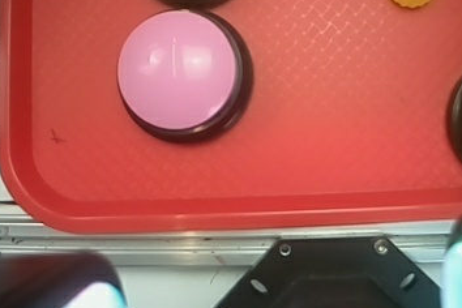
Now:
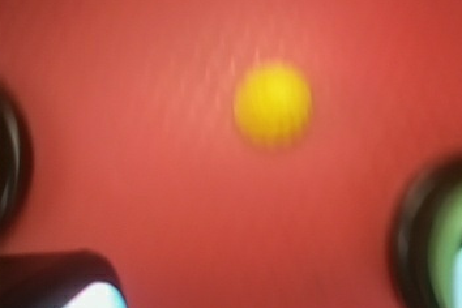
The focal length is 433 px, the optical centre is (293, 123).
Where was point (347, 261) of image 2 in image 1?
[423, 95]
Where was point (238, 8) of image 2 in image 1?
out of view
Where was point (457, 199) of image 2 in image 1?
out of view
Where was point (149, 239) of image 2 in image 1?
[310, 35]
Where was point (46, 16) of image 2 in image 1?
out of view
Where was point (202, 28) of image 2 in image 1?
out of view
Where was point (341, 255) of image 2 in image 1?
[421, 89]
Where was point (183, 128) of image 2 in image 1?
out of view
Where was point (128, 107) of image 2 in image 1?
out of view
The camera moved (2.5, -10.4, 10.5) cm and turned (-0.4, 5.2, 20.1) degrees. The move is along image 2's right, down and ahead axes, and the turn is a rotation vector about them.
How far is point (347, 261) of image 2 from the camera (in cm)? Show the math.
In image 1: (423, 95)
Lens distortion: small
With the camera's turn undone = (423, 95) rotated by (0.4, -5.2, -20.1) degrees = (365, 57)
Shift in y = 57 - 261 = -204 px
Pixels from centre = 57 - 123 = -66 px
Depth = (focal length * move down - pixels from centre * move ahead) / shift = (433 * (-10.4) - (-66) * 10.5) / (-204) = (-4503.2 - (-693)) / (-204) = -3810.2 / (-204) = 18.7 cm
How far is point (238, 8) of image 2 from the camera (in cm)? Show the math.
In image 1: out of view, so can't triangulate
Depth ~ 18.9 cm
